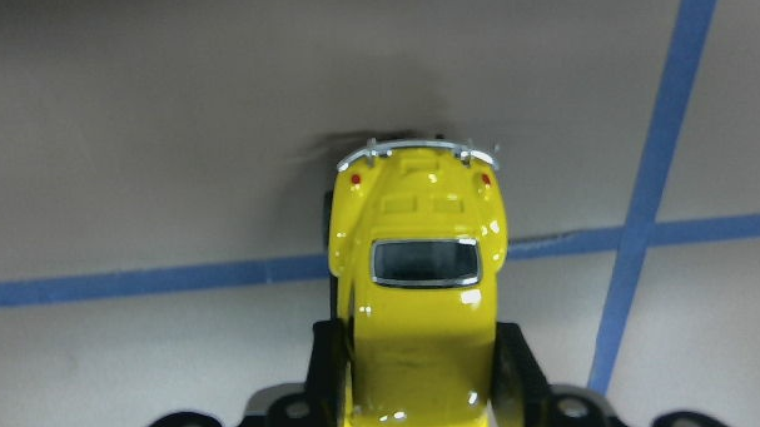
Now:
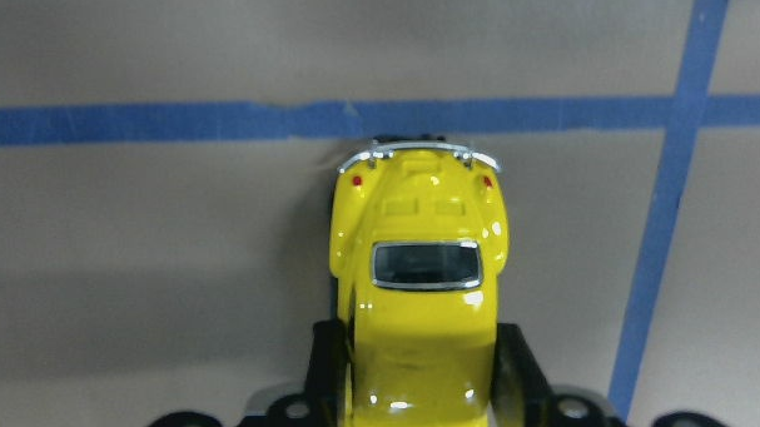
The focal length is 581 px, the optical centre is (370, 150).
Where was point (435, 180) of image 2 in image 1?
moved
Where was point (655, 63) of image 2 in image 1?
out of view
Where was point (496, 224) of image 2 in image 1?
moved
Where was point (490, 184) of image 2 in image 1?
moved
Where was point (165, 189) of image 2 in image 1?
out of view
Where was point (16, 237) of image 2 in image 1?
out of view
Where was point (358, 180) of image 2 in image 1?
moved
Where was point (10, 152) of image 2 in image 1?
out of view
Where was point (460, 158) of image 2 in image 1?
moved
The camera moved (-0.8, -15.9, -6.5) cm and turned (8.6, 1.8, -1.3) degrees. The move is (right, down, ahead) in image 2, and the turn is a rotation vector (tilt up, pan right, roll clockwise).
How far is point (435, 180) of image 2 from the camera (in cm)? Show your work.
In image 1: it moved, so can't triangulate
Depth: about 14.6 cm
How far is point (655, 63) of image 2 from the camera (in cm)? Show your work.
In image 1: out of view, so can't triangulate
Depth: about 16.1 cm
